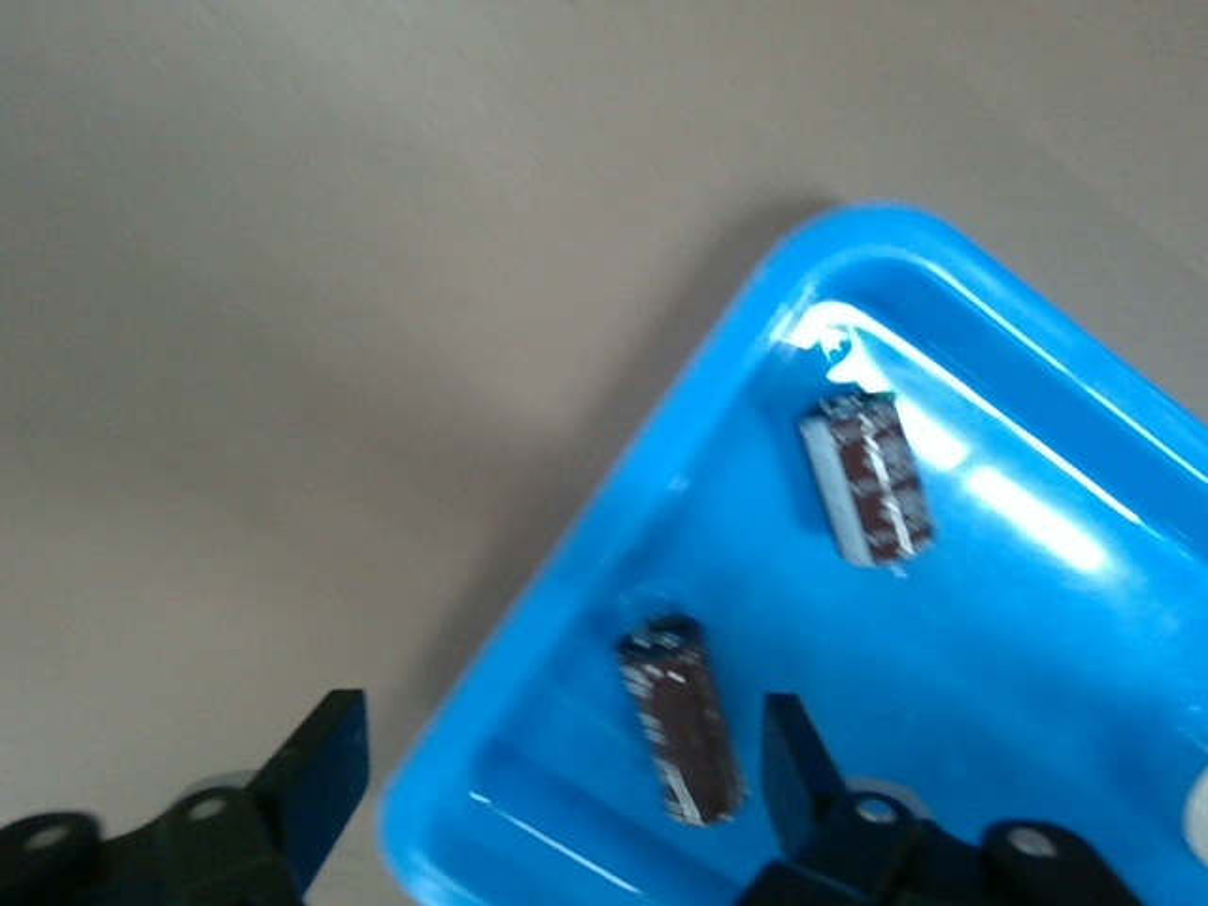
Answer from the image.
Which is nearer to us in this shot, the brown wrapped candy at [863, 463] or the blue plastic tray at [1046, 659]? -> The brown wrapped candy
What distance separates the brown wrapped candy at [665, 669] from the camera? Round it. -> 22 cm
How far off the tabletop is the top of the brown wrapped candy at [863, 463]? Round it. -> 3 cm
